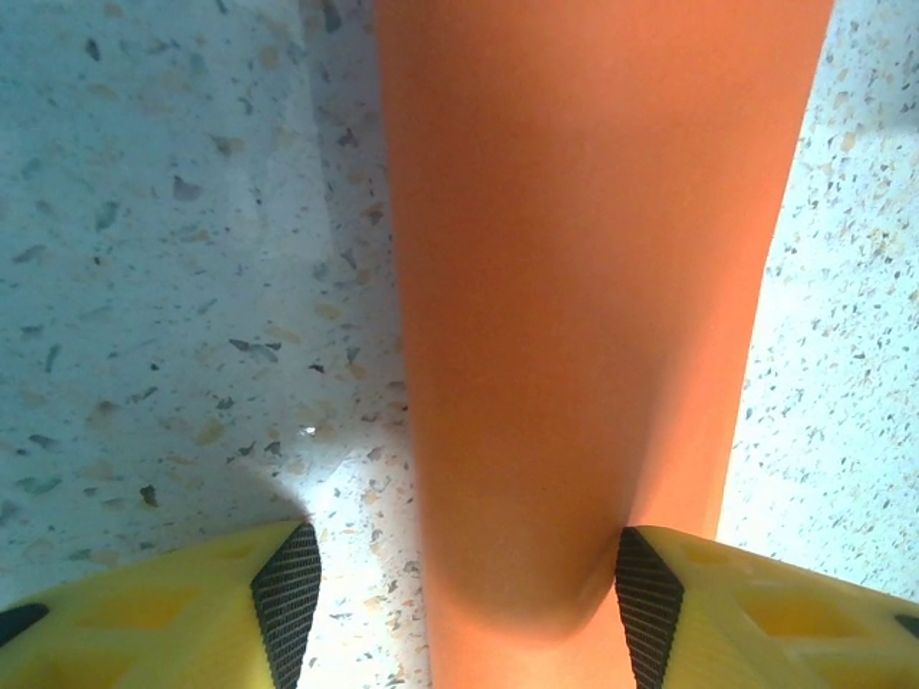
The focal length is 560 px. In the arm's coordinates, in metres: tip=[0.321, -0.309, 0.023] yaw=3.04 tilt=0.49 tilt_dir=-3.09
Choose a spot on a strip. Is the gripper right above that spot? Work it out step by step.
Strip: at (575, 287)
Where the gripper would land: (458, 537)
Gap right in the picture ≈ 0.018 m
Gap up in the picture ≈ 0.043 m
Picture right, in the arm's axes = (cos(yaw), sin(yaw)) = (cos(3.04), sin(3.04)) = (-0.995, 0.101)
Picture up, in the arm's axes = (-sin(yaw), cos(yaw)) = (-0.101, -0.995)
Move = gap right × picture right + gap up × picture up = 0.018 × (-0.995, 0.101) + 0.043 × (-0.101, -0.995) = (-0.022, -0.041) m
Target = tip + move = (0.321, -0.309) + (-0.022, -0.041) = (0.299, -0.350) m
Length of the move = √((-0.022)² + (-0.041)²) = 0.047 m
Lined up (within 0.02 m)? 0.047 ≥ 0.02, so no
